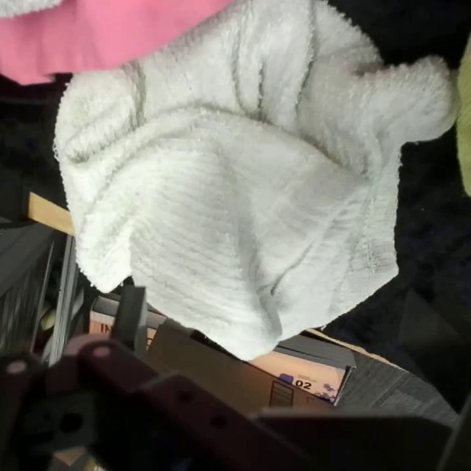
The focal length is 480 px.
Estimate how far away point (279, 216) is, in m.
0.210
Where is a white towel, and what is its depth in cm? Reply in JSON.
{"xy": [231, 139], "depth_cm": 20.3}
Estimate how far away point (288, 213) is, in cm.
20.8
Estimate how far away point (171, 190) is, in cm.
21.6
